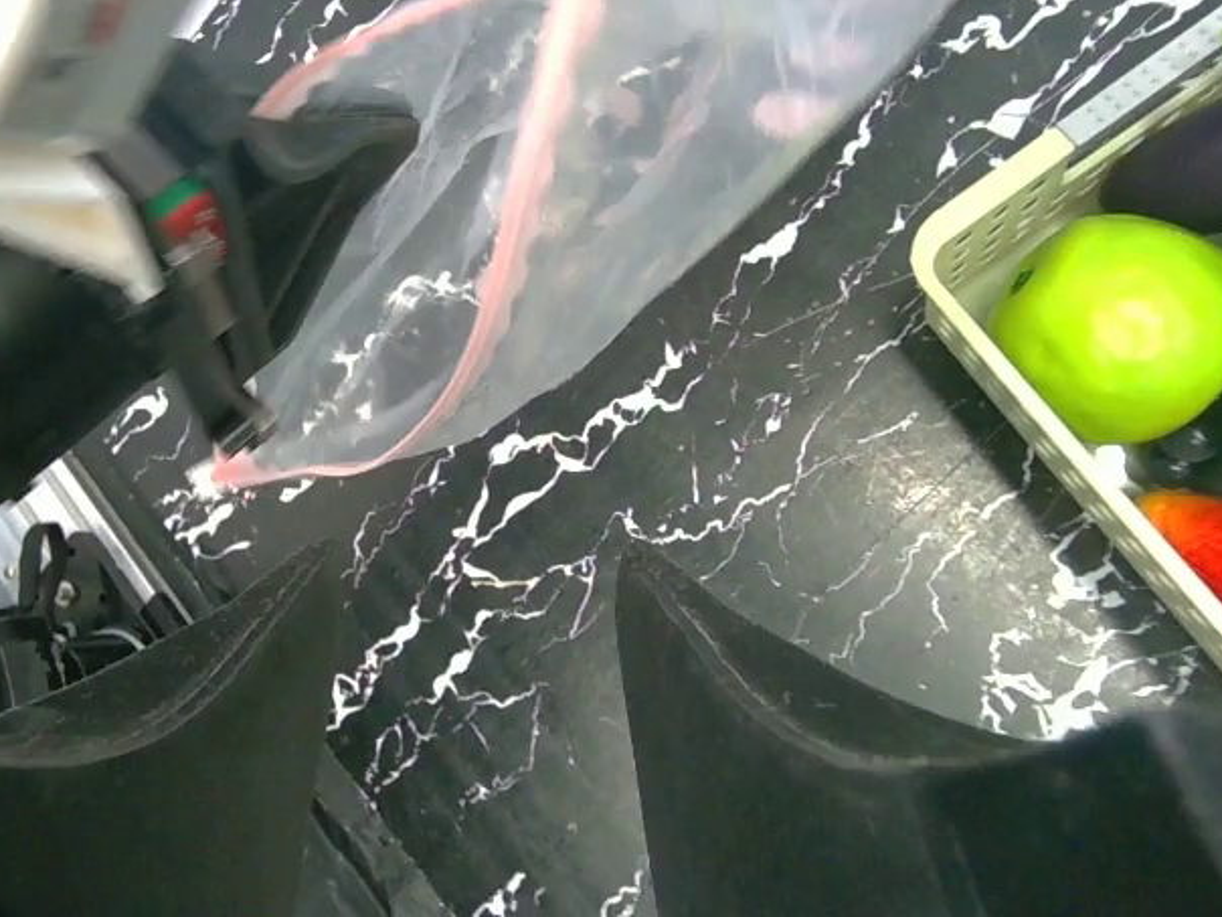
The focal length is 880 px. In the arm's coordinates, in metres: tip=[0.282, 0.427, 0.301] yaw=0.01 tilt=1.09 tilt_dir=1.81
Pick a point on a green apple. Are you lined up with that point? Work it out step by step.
Green apple: at (1119, 324)
Spot straight below the gripper: (718, 572)
Offset right in the image ≈ 0.147 m
Offset up in the image ≈ 0.078 m
Image right, in the arm's axes = (cos(yaw), sin(yaw)) = (cos(0.01), sin(0.01)) = (1.000, 0.010)
Image up, in the arm's axes = (-sin(yaw), cos(yaw)) = (-0.010, 1.000)
Move = offset right × image right + offset up × image up = 0.147 × (1.000, 0.010) + 0.078 × (-0.010, 1.000) = (0.146, 0.079) m
Target = tip + move = (0.282, 0.427) + (0.146, 0.079) = (0.428, 0.506) m
Length of the move = √(0.146² + 0.079²) = 0.166 m
Lined up (within 0.02 m)? 0.166 ≥ 0.02, so no
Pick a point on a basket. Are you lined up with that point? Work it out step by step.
Basket: at (976, 237)
Spot straight below the gripper: (718, 572)
Offset right in the image ≈ 0.110 m
Offset up in the image ≈ 0.120 m
Image right, in the arm's axes = (cos(yaw), sin(yaw)) = (cos(0.01), sin(0.01)) = (1.000, 0.010)
Image up, in the arm's axes = (-sin(yaw), cos(yaw)) = (-0.010, 1.000)
Move = offset right × image right + offset up × image up = 0.110 × (1.000, 0.010) + 0.120 × (-0.010, 1.000) = (0.109, 0.121) m
Target = tip + move = (0.282, 0.427) + (0.109, 0.121) = (0.391, 0.548) m
Length of the move = √(0.109² + 0.121²) = 0.163 m
Lined up (within 0.02 m)? 0.163 ≥ 0.02, so no
